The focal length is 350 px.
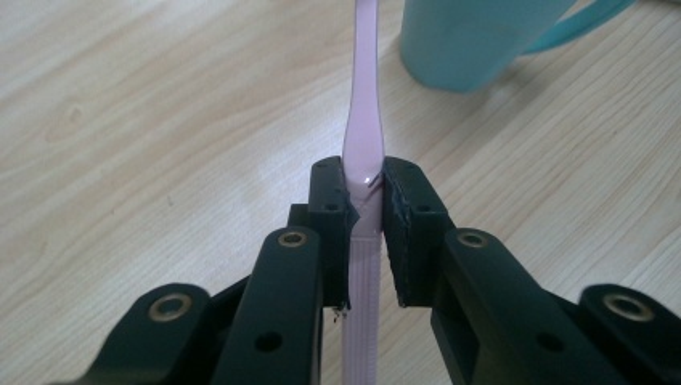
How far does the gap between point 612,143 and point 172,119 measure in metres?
0.299

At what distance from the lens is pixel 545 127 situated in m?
0.238

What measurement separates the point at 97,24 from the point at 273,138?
0.503 feet

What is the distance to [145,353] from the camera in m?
0.051

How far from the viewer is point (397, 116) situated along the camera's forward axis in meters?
0.236

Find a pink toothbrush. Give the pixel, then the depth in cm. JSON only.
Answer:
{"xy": [365, 105], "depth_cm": 10.7}

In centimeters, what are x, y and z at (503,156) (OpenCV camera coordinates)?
(10.9, -2.4, 23.2)

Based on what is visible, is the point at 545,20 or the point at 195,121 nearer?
the point at 545,20

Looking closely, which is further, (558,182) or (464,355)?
(558,182)

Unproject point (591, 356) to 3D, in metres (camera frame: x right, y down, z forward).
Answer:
(0.035, 0.023, 0.049)

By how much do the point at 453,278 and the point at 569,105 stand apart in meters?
0.232

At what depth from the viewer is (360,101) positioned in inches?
4.22

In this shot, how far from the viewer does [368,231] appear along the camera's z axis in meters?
0.103

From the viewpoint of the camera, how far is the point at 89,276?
0.686ft

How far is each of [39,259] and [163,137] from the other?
10.3 centimetres

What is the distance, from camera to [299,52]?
244 mm

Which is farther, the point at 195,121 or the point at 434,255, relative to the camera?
the point at 195,121

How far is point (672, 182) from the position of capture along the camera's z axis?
23.1 cm

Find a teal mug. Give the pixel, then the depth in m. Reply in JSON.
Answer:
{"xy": [473, 36], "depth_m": 0.175}
